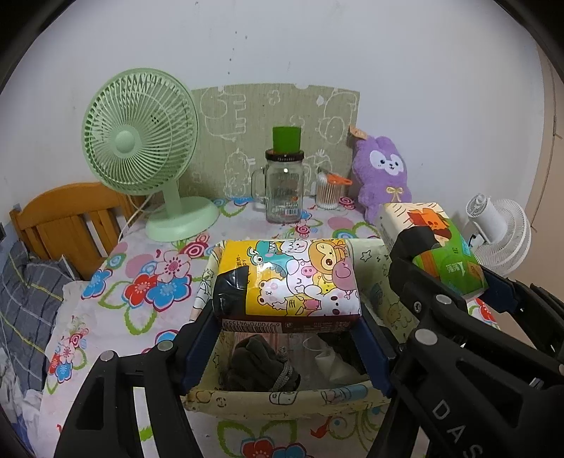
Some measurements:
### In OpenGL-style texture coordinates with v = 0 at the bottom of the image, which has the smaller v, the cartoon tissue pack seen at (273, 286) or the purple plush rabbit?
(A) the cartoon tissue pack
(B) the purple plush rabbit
A

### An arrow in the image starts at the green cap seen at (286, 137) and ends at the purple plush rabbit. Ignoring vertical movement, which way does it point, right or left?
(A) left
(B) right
B

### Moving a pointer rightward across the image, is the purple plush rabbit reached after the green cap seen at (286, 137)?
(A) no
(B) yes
B

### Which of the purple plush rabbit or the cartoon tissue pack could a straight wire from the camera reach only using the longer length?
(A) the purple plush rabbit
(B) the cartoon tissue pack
A

